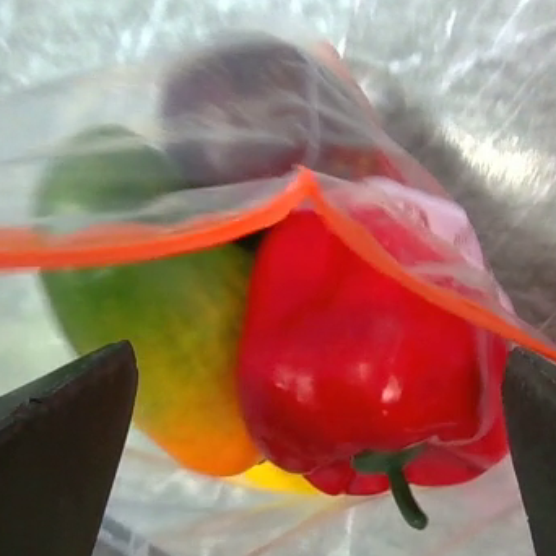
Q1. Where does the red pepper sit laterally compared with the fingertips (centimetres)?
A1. 1.3 cm to the right, more or less.

